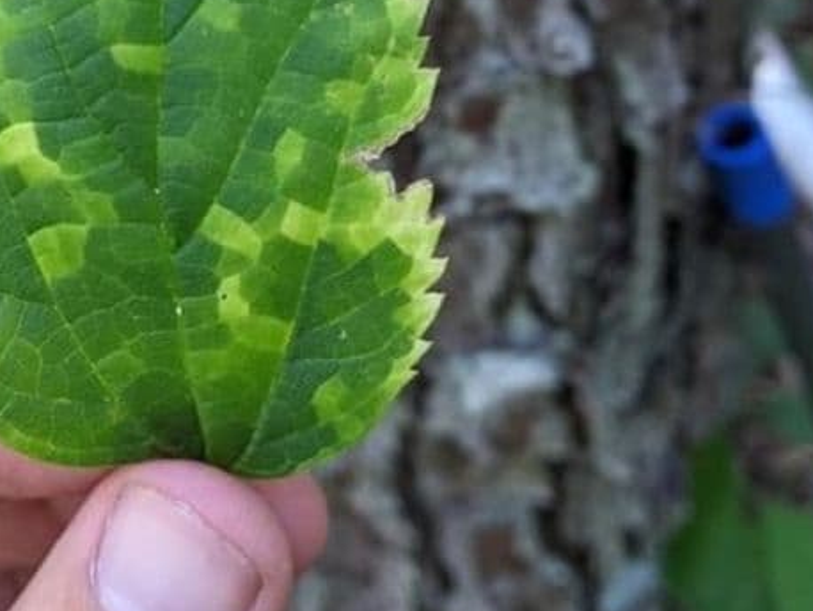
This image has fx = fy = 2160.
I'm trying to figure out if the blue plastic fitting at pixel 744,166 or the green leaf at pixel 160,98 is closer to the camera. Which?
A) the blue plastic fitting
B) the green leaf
B)
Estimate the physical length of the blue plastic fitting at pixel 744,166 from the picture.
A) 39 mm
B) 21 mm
B)
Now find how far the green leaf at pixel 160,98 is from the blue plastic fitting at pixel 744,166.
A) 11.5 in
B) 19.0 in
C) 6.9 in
C)
